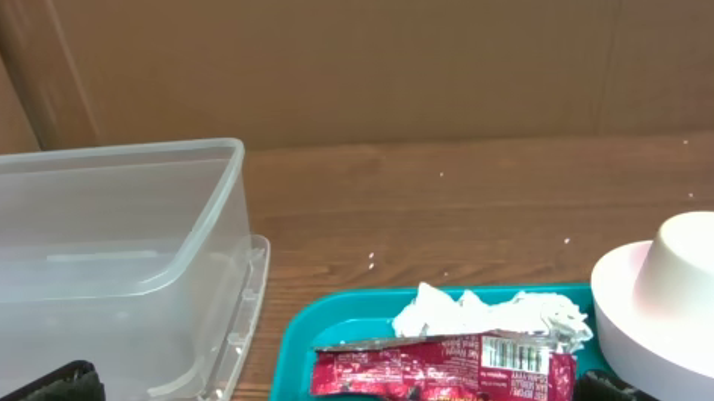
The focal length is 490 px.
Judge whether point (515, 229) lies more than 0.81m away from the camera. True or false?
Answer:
False
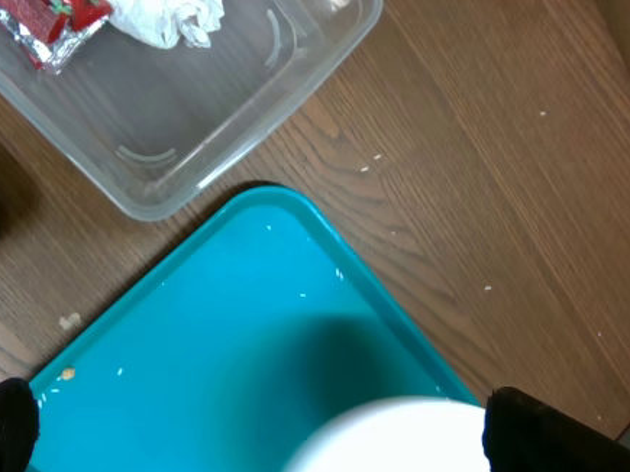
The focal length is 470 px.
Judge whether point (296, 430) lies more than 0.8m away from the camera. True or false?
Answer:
False
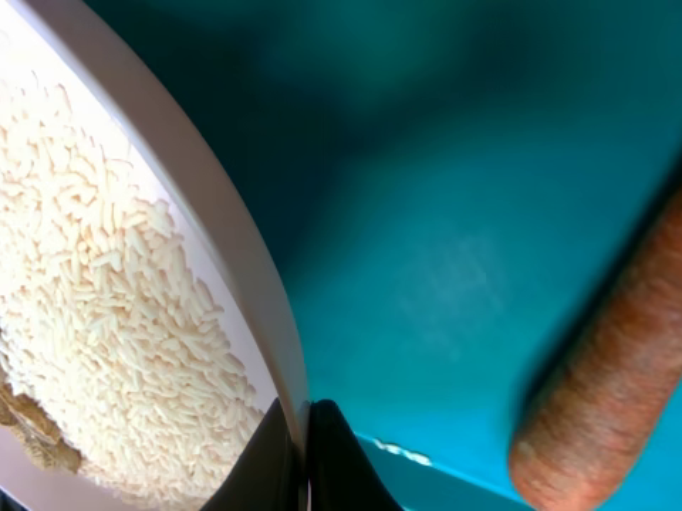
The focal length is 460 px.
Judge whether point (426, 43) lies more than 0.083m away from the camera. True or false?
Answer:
True
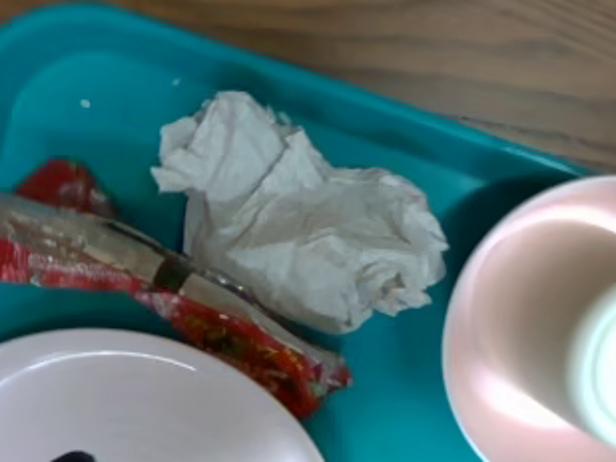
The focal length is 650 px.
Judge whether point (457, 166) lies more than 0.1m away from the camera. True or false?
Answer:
True
